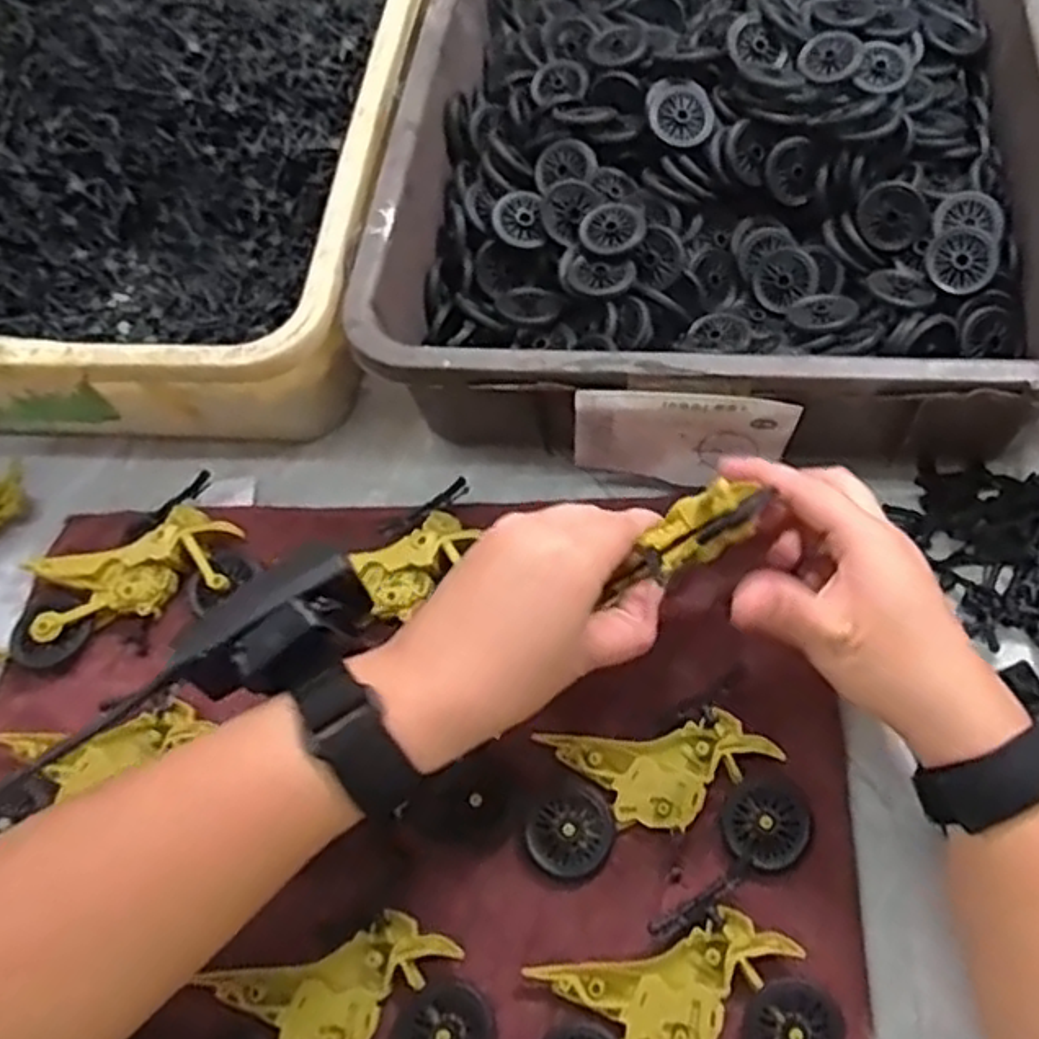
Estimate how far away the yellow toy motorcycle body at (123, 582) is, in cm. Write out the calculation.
Endpoints: (45, 613), (244, 537)
Actual size ≈ 10.6 cm
Apparent size = √((244 − 45)² + (613 − 537)²) = 213 px
Focal length ≈ 910 px
Depth = focal length × actual size ÷ apparent size = 910 × 10.6 ÷ 213 = 45.3 cm
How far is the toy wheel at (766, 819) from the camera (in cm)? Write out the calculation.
Endpoints: (767, 776), (766, 876)
Actual size ≈ 4.3 cm
Apparent size = √((767 − 766)² + (876 − 776)²) = 100 px
Depth = focal length × actual size ÷ apparent size = 910 × 4.3 ÷ 100 = 39.1 cm
